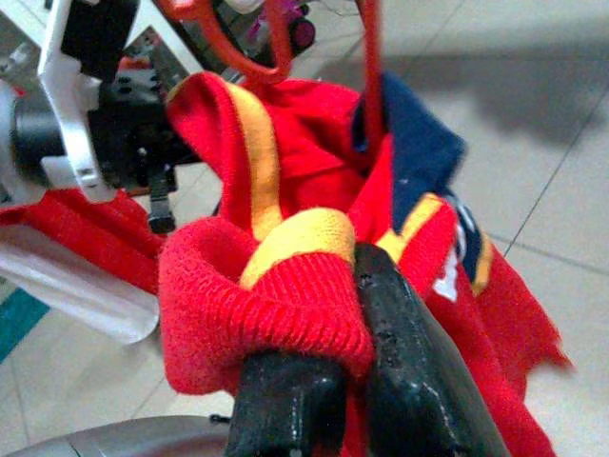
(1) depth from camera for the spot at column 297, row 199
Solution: About 0.187 metres.
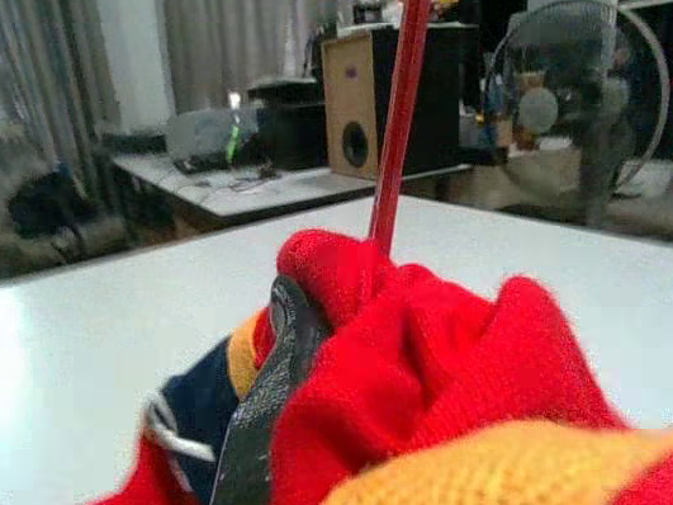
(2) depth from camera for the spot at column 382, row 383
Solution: About 0.063 metres.
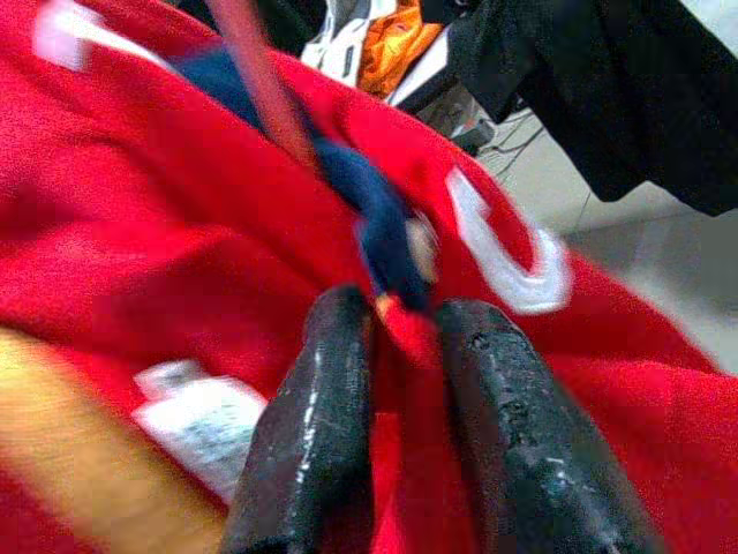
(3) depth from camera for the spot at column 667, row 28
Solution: About 0.394 metres.
